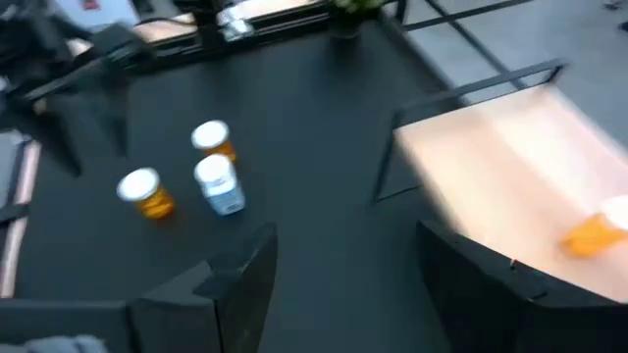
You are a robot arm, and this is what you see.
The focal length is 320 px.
A curtain drawn across the picture starting from the right side would cover which first, the small orange bottle at <602, 229> or the round white cap at <214, 173>?
the small orange bottle
Looking from the camera, where would a wedge on the small orange bottle at <602, 229> stop it from drifting sideways into the round white cap at <214, 173>, left or right?
left
